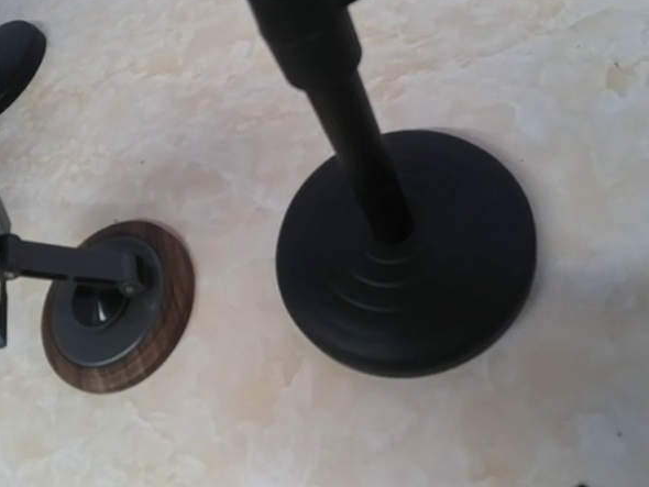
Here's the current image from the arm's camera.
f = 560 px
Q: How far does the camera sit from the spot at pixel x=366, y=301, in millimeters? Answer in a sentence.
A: The depth is 219 millimetres.
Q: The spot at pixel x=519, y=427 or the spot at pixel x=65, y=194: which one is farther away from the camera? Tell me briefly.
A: the spot at pixel x=65, y=194
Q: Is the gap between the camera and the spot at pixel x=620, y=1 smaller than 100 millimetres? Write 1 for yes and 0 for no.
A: 0
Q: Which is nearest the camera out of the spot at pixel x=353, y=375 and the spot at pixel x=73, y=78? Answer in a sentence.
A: The spot at pixel x=353, y=375 is closer.
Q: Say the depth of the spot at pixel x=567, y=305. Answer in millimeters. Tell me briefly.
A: Maybe 212 millimetres.
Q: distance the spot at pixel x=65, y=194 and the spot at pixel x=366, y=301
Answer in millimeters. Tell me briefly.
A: 218 millimetres
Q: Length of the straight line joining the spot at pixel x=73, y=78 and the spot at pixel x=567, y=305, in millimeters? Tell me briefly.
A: Approximately 363 millimetres.
